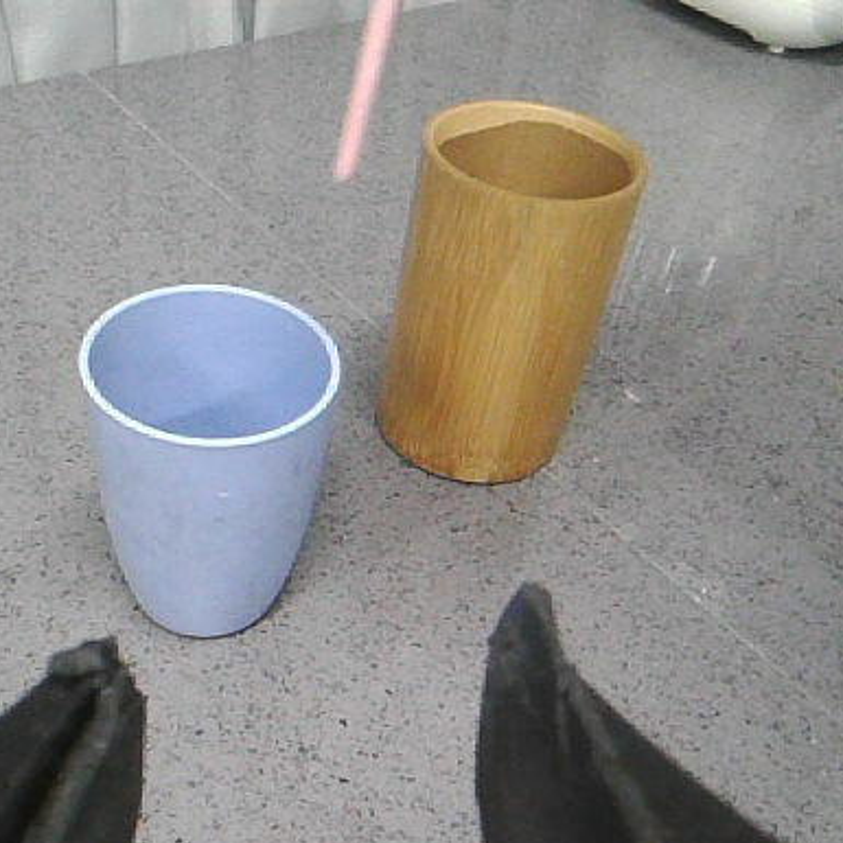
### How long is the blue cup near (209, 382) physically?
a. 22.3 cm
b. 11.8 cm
b

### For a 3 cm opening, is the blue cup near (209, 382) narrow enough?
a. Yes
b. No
b

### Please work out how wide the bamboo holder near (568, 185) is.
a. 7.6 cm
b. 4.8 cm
a

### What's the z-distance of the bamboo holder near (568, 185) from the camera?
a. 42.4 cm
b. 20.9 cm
a

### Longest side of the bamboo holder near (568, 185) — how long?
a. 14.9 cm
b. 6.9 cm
a

